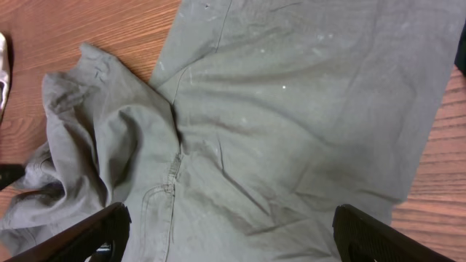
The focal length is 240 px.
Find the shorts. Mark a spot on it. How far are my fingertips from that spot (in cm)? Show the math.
Where the fingertips would meet: pixel (230, 216), depth: about 9.5 cm
Shorts: pixel (292, 109), depth: about 25.6 cm
Ahead = object depth - fingertip depth = 25.6 - 9.5 = 16.1 cm
Right of the fingertips: about 6.7 cm
Down from the fingertips: about -5.7 cm
Total distance = sqrt(ahead^2 + right^2 + down^2) = sqrt(16.1^2 + 6.7^2 + (-5.7)^2) = 18.3 cm
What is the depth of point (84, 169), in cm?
27.4
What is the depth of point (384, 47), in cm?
22.4
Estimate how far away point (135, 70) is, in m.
0.335
